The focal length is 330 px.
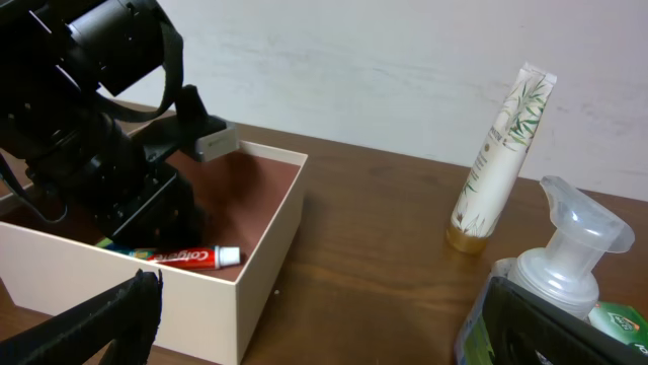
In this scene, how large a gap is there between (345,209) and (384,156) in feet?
0.62

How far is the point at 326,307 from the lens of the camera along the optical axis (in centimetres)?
29.6

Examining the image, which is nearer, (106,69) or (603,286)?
(106,69)

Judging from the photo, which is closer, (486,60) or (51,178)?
(51,178)

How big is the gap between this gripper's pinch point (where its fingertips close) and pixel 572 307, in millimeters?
160

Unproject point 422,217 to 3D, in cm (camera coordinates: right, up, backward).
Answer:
(13.5, -4.8, -43.7)

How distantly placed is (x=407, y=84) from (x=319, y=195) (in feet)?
0.80

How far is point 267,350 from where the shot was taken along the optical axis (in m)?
0.26

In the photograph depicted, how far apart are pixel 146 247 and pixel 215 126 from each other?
113 millimetres

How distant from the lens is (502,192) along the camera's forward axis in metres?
0.33

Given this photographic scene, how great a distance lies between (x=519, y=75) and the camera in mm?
323

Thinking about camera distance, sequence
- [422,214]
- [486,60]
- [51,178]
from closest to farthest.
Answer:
[51,178], [422,214], [486,60]

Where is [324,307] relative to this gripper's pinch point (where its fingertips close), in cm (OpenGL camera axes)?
(0.3, -7.9, -20.1)

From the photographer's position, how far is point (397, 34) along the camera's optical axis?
506mm

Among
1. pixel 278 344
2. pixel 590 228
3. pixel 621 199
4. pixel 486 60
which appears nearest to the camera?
pixel 590 228

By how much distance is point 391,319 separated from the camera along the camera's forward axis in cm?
29.2

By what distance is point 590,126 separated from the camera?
514 millimetres

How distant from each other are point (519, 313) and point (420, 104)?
1.678ft

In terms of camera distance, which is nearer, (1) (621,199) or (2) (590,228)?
(2) (590,228)

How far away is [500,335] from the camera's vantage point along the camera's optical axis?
3.39 inches

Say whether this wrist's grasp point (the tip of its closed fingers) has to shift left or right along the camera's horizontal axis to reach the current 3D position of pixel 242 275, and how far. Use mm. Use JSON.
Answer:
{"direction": "left", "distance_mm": 48}

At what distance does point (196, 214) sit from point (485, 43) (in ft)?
1.54

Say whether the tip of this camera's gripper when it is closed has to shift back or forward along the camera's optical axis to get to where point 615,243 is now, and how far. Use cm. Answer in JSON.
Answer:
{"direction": "forward", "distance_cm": 6.5}

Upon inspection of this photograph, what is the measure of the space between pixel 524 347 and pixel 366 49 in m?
0.51

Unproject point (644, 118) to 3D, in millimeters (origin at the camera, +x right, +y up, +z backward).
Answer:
(491, 95, -495)

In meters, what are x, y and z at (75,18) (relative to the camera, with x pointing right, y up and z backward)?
(-0.137, 0.090, -0.181)

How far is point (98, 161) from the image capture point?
0.21 meters
